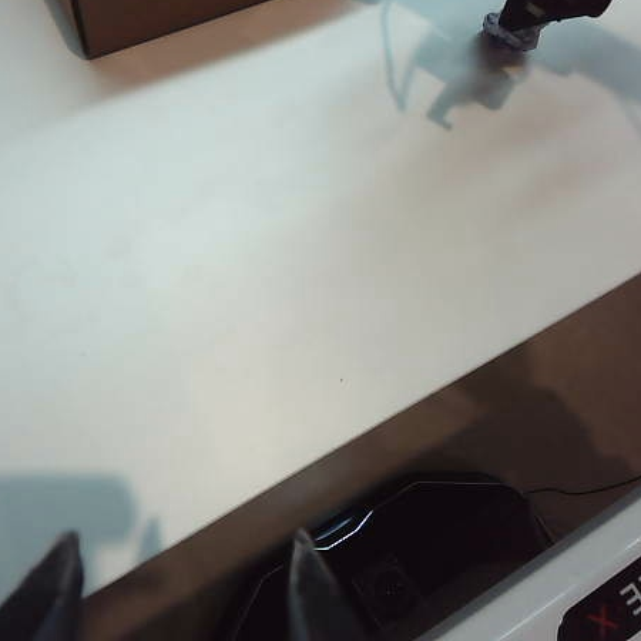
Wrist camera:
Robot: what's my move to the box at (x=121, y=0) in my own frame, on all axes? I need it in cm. left 6.8, up 4.9 and forward 34.4
